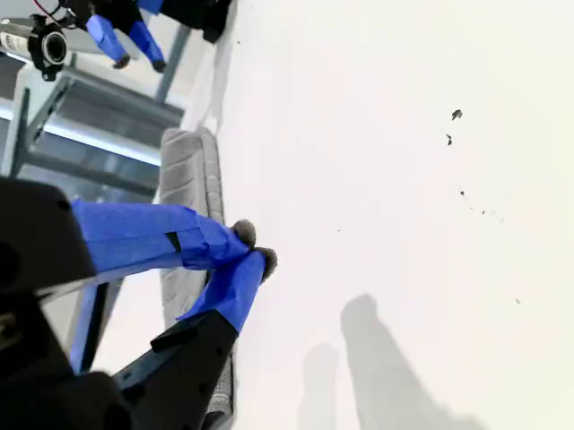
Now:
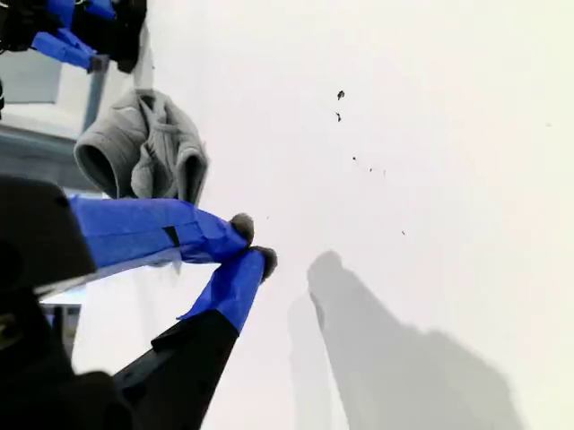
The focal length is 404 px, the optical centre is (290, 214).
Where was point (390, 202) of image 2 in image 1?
[502, 255]
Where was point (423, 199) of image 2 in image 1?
[550, 265]
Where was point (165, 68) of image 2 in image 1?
[251, 44]
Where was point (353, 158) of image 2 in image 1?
[461, 192]
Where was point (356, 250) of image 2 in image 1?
[445, 298]
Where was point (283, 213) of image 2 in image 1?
[360, 230]
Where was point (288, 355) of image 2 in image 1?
[340, 385]
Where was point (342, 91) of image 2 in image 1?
[459, 111]
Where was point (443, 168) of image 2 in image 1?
out of view
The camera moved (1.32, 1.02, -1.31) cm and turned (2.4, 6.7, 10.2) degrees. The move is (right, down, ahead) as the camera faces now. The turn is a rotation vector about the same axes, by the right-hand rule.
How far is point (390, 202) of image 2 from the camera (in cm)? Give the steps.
Match in image 1: (502, 255)
Lens distortion: small
Without the rotation = (502, 255) rotated by (-2.4, -6.7, -10.2) degrees = (451, 237)
Disparity in x = 451 − 390 = 61 px
Pixels from centre = 451 − 290 = 161 px
Depth = (focal length × move right − pixels from centre × move ahead) / disparity = (404 × 1.32 − 161 × (-1.31)) / 61 = (533.28 − (-210.91)) / 61 = 744.19 / 61 = 12.2 cm
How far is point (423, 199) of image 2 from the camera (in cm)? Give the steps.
Match in image 1: (550, 265)
Lens distortion: small
Without the rotation = (550, 265) rotated by (-2.4, -6.7, -10.2) degrees = (495, 238)
Disparity in x = 495 − 423 = 72 px
Pixels from centre = 495 − 290 = 205 px
Depth = (focal length × move right − pixels from centre × move ahead) / disparity = (404 × 1.32 − 205 × (-1.31)) / 72 = (533.28 − (-268.55)) / 72 = 801.83 / 72 = 11.1 cm
